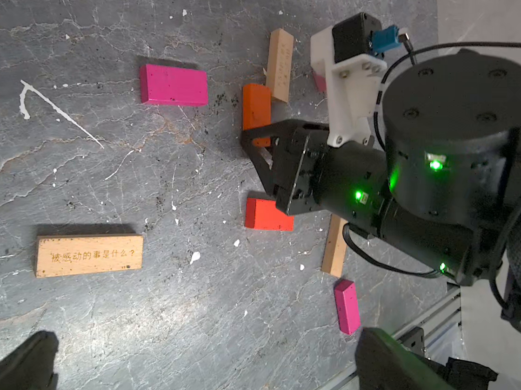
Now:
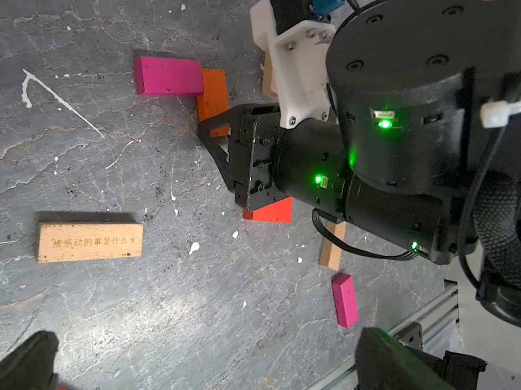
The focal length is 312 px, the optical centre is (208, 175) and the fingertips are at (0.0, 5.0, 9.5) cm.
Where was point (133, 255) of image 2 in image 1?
[133, 267]
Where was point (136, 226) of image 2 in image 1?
[136, 237]
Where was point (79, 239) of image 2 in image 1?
[78, 252]
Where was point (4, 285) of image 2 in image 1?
[2, 300]
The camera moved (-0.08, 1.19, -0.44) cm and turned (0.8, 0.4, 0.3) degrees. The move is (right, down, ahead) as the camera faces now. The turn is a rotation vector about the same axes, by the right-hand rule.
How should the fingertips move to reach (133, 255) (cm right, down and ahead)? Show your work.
Match in image 1: (133, 267)
Lens distortion: small
Corrected for the turn = (133, 267) rotated by (-0.8, -0.4, -0.3) degrees = (131, 272)
Parallax in y = 272 − 255 = 17 px
Pixels from centre = 272 − 175 = 97 px
Depth = (focal length × move down − pixels from centre × move ahead) ÷ parallax = (312 × 1.19 − 97 × (-0.44)) ÷ 17 = (371.28 − (-42.68)) ÷ 17 = 413.96 ÷ 17 = 24.4 cm
Right of the camera ≈ -5.9 cm
Down from the camera ≈ 5.9 cm
From the fingertips = (right, down, depth) − fingertips = (-5.9, 5.9, 24.4) − (0.0, 5.0, 9.5) = (-5.9, 0.9, 14.9) cm
If I closed now, would that point be between the fingertips? no
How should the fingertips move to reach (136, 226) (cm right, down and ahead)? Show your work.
Match in image 1: (136, 237)
Lens distortion: small
Corrected for the turn = (136, 237) rotated by (-0.8, -0.4, -0.3) degrees = (134, 242)
Parallax in y = 242 − 226 = 16 px
Pixels from centre = 242 − 175 = 67 px
Depth = (focal length × move down − pixels from centre × move ahead) ÷ parallax = (312 × 1.19 − 67 × (-0.44)) ÷ 16 = (371.28 − (-29.48)) ÷ 16 = 400.76 ÷ 16 = 25.0 cm
Right of the camera ≈ -5.7 cm
Down from the camera ≈ 3.8 cm
From the fingertips = (right, down, depth) − fingertips = (-5.7, 3.8, 25.0) − (0.0, 5.0, 9.5) = (-5.7, -1.2, 15.5) cm
If I closed now, would that point be between the fingertips? no
